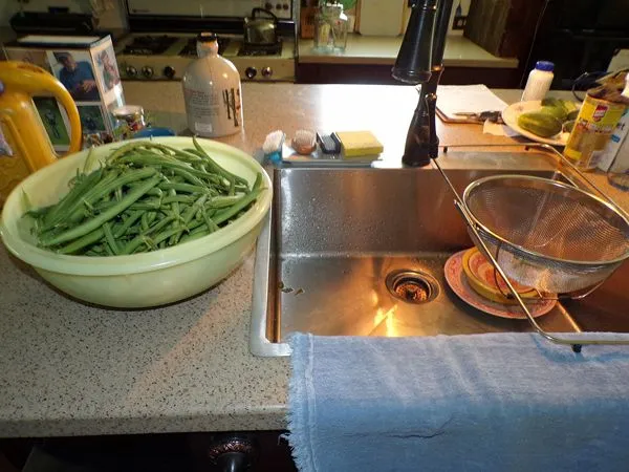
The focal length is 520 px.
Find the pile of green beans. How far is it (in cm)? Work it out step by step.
Position in the image: (143, 201)
Endpoints: (34, 224), (260, 176)
Apparent size = √((260 - 34)² + (224 - 176)²) = 231 px
True size ≈ 28.4 cm
Distance from the camera = focal length · true size / apparent size = 520 · 28.4 / 231 = 63.9 cm
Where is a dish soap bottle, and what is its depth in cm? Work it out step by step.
Position in the image: (212, 91)
Endpoints: (205, 33), (217, 136)
Apparent size = √((217 - 205)² + (136 - 33)²) = 104 px
True size ≈ 19.0 cm
Distance from the camera = focal length · true size / apparent size = 520 · 19.0 / 104 = 95.0 cm
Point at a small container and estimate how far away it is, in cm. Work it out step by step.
Position in the image: (592, 131)
Endpoints: (577, 166), (607, 101)
Apparent size = √((607 - 577)² + (166 - 101)²) = 72 px
True size ≈ 12.6 cm
Distance from the camera = focal length · true size / apparent size = 520 · 12.6 / 72 = 91.0 cm
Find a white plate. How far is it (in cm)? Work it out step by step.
Position in the image: (526, 108)
Endpoints: (506, 107), (564, 145)
Apparent size = √((564 - 506)² + (145 - 107)²) = 69 px
True size ≈ 14.7 cm
Distance from the camera = focal length · true size / apparent size = 520 · 14.7 / 69 = 110.8 cm
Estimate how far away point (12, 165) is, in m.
0.753
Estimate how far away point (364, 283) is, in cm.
99.5
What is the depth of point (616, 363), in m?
0.601
